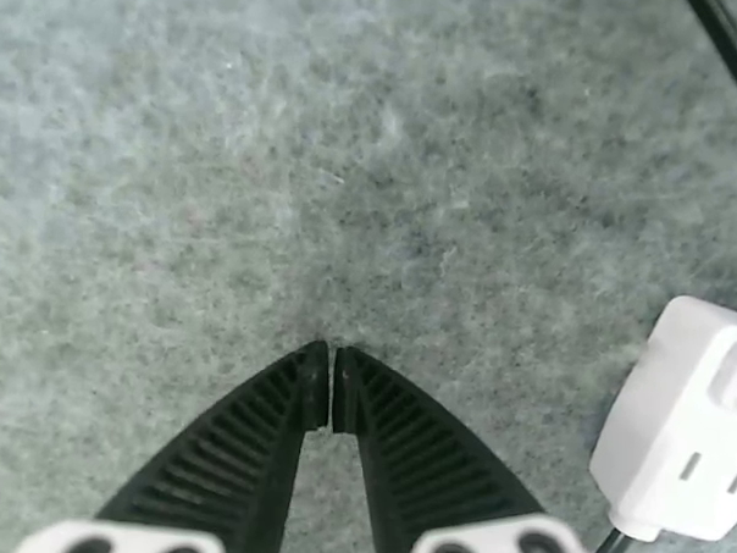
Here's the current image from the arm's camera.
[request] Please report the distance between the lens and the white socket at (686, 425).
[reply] Around 0.113 metres
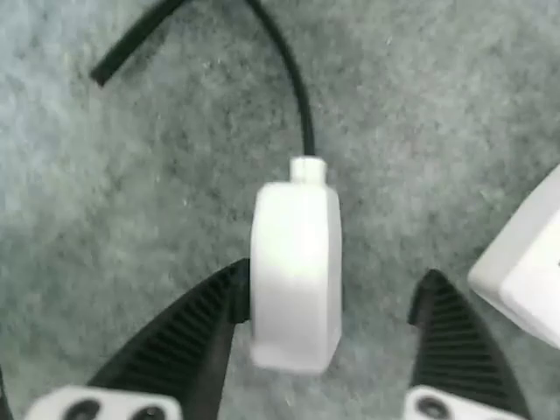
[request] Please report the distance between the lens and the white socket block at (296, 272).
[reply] Around 0.110 metres
